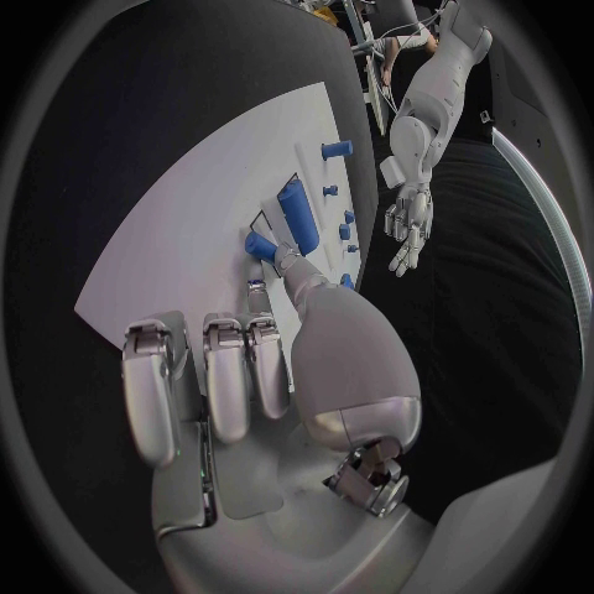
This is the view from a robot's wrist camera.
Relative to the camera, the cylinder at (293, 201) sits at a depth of 142 millimetres.
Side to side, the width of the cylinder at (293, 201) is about 24 millimetres.
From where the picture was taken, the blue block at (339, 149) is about 192 millimetres away.
